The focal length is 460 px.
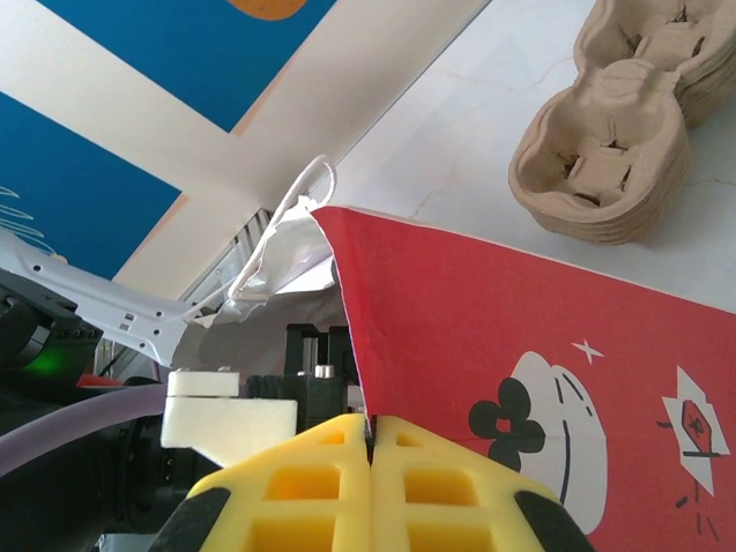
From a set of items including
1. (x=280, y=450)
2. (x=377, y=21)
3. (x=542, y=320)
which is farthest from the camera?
(x=377, y=21)

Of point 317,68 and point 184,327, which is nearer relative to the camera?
point 184,327

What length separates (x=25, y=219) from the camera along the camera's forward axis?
0.666m

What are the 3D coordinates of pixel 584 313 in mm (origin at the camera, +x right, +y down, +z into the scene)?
(74, 13, 155)

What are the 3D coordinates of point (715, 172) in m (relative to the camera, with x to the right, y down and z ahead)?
(0.267, -0.079, 0.347)

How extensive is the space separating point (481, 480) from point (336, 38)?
2.276 ft

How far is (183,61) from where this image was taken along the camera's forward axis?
59.9cm

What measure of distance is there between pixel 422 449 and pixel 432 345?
0.131ft

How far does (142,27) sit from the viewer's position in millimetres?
559

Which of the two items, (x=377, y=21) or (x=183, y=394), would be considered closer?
(x=183, y=394)

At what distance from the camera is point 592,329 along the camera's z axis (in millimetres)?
154

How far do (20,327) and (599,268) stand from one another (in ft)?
1.266

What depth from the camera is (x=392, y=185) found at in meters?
0.590

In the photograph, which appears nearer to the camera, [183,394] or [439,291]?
[183,394]

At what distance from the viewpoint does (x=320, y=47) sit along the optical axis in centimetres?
65.0

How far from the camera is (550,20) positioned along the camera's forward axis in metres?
0.520

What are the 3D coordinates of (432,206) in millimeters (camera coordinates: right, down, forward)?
(75, -81, 529)

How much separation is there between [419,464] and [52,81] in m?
0.696

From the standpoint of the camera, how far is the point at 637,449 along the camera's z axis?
0.145 metres

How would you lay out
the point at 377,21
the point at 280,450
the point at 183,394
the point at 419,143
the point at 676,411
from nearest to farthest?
the point at 280,450
the point at 183,394
the point at 676,411
the point at 419,143
the point at 377,21

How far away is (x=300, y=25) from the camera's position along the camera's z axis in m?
0.620

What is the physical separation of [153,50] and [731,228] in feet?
2.128

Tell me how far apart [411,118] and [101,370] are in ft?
2.783
